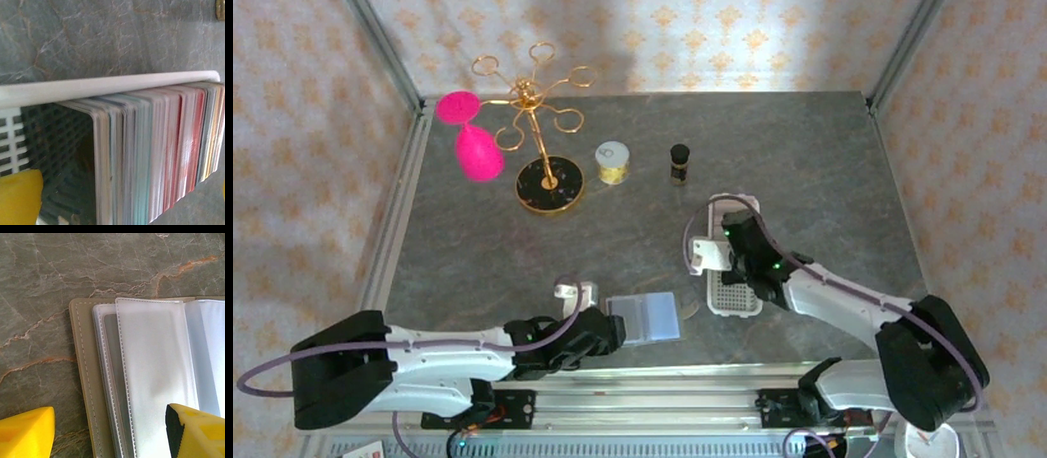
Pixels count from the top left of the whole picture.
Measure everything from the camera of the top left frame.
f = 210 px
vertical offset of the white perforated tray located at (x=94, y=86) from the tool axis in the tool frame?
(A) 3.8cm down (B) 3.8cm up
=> B
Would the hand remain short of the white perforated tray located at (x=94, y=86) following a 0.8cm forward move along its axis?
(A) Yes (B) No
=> A
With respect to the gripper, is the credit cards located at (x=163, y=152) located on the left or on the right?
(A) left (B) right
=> B
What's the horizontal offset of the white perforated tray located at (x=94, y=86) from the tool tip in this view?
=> 1.8cm to the left
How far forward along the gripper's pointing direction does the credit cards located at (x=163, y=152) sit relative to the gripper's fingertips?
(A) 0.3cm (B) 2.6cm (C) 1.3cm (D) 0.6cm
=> B
